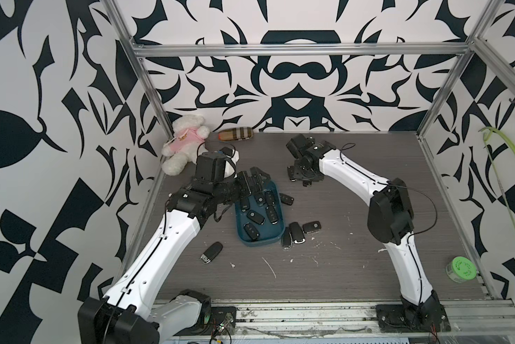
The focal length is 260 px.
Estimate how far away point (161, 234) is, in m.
0.478
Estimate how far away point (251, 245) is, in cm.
89.4
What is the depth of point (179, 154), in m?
1.050
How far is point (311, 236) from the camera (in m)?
0.913
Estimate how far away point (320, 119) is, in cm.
121.0
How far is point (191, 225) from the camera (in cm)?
50.0
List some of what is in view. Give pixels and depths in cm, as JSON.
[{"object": "black flip key silver end", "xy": [286, 241], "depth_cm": 89.5}, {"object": "black car key", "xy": [214, 251], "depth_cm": 87.0}, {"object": "black car key right side", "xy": [271, 210], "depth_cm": 96.0}, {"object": "black car key", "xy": [298, 236], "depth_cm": 90.2}, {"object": "black car key in box", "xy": [270, 202], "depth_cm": 98.0}, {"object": "black car key", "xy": [314, 226], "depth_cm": 92.4}]
